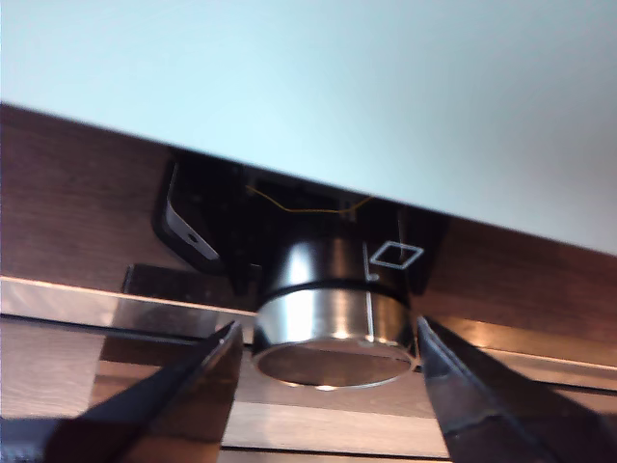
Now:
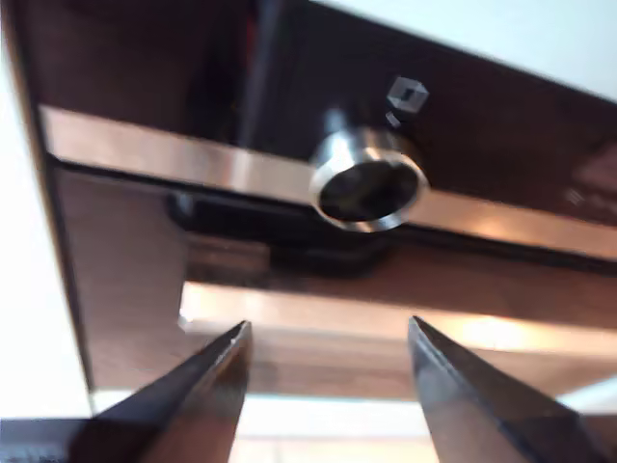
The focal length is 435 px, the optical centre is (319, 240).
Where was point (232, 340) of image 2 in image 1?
on the gripper
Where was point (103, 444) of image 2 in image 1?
on the gripper
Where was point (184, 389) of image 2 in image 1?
on the gripper
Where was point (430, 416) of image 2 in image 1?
on the gripper
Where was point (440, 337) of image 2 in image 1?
on the gripper
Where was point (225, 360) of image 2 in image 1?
on the gripper
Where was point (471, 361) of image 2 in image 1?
on the gripper
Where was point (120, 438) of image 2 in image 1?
on the gripper
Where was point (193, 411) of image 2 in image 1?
on the gripper
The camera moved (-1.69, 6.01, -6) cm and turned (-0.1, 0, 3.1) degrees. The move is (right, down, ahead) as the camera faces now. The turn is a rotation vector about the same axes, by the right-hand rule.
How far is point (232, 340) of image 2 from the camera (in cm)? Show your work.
Match in image 1: it moves with the camera, so can't triangulate
Depth by eye ≈ 11.5 cm
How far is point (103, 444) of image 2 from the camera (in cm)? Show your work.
Match in image 1: it moves with the camera, so can't triangulate
Depth by eye ≈ 6.0 cm
